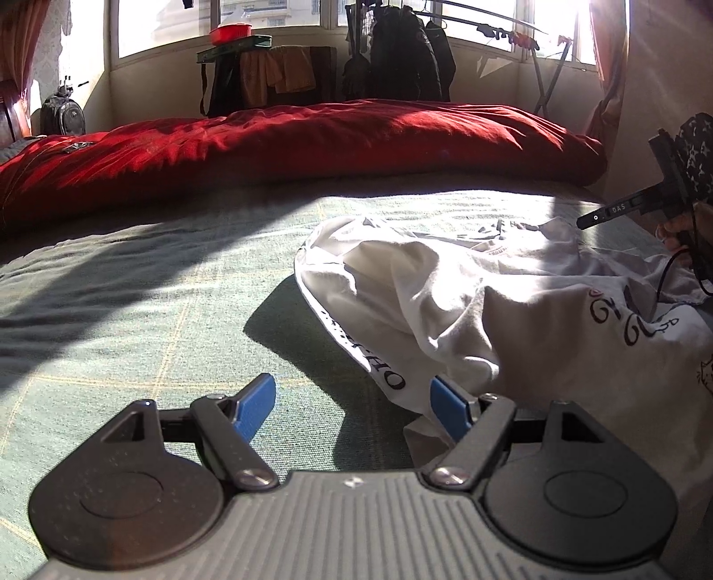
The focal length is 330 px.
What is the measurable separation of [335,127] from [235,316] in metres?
0.457

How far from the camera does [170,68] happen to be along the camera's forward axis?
1.580 metres

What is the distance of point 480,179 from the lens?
62.5 cm

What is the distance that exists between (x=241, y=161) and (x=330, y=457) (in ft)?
1.721

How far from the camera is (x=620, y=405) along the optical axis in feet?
0.422

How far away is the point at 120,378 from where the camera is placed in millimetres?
219

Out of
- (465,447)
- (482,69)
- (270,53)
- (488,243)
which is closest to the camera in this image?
(465,447)

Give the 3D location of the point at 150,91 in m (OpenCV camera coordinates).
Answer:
(-1.394, -1.442, 1.632)

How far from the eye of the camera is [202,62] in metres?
1.349

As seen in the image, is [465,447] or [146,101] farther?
[146,101]

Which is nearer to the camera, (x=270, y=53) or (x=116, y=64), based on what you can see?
(x=270, y=53)

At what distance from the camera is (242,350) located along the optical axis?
25.3cm

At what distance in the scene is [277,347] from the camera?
25.6cm

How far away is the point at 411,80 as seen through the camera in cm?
126.4

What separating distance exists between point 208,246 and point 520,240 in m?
0.408

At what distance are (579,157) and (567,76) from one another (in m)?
1.686

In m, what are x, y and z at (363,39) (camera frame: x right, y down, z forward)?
(0.062, -1.521, 1.498)

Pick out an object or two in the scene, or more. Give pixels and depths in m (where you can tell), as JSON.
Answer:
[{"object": "backpack", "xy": [63, 116]}, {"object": "green checked bedcover", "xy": [156, 312], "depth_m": 0.289}, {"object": "long red duvet", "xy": [312, 138], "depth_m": 0.558}, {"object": "crumpled white T-shirt", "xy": [468, 295], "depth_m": 0.214}]
